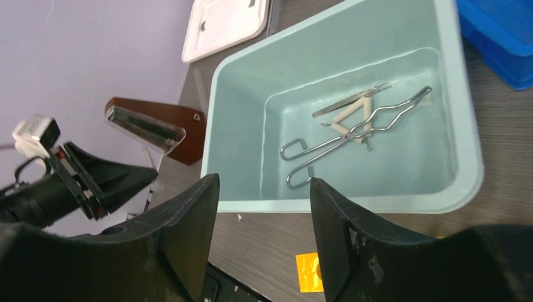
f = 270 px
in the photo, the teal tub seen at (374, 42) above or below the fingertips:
above
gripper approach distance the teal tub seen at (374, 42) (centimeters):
22
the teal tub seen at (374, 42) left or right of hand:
right
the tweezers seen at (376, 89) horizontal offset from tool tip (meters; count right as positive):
+0.15
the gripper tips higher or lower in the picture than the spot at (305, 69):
lower
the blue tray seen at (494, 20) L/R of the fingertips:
right
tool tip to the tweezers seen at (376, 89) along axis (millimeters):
227
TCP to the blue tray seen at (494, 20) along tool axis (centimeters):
17
